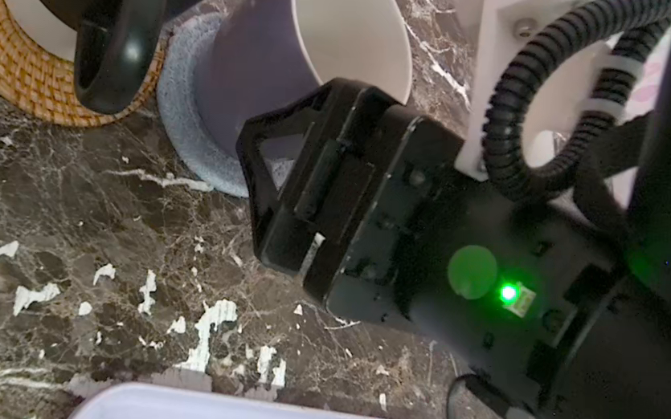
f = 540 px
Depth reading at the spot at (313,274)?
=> 7.0 in
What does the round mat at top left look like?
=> It is tan and looks woven.
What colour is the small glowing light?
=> Bright green
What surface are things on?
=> They are on a dark brown, marbled surface with white patches.
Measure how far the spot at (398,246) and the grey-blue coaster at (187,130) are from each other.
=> 6.1 in
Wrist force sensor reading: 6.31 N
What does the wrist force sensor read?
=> 6.31 N
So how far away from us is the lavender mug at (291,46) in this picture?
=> 9.4 in
